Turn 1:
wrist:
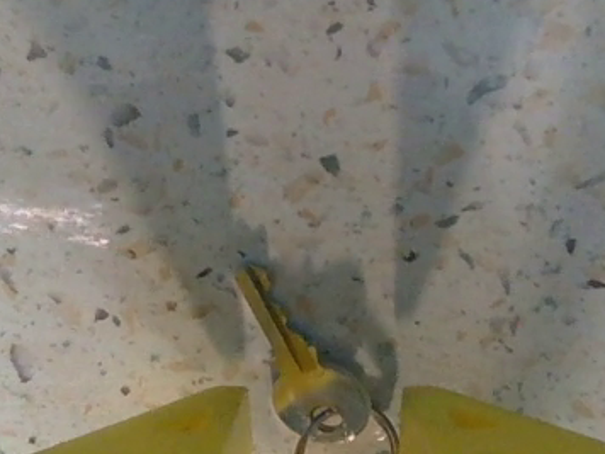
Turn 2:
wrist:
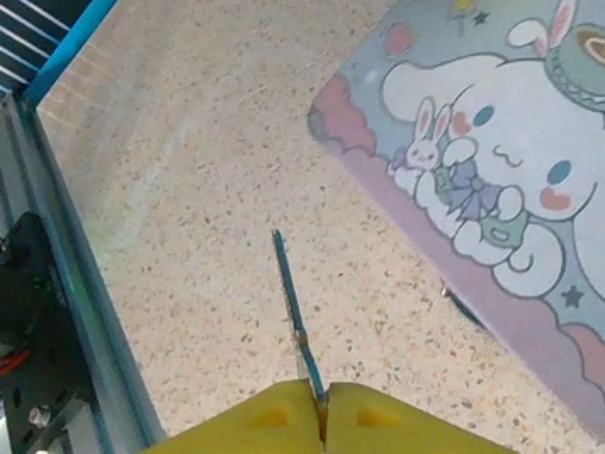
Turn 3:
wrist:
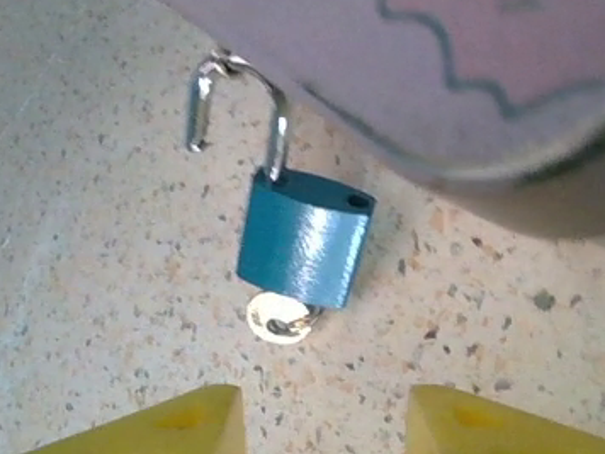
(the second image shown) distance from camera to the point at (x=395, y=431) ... 8 centimetres.
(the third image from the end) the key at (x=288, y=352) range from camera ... 9 centimetres.
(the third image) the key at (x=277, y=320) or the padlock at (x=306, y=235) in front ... The padlock.
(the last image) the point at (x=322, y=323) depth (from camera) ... 15 centimetres.
